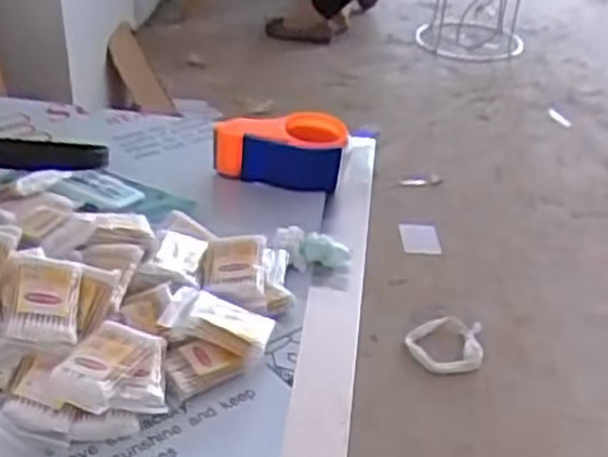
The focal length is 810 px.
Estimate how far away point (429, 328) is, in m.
1.48
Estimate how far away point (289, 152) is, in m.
0.99
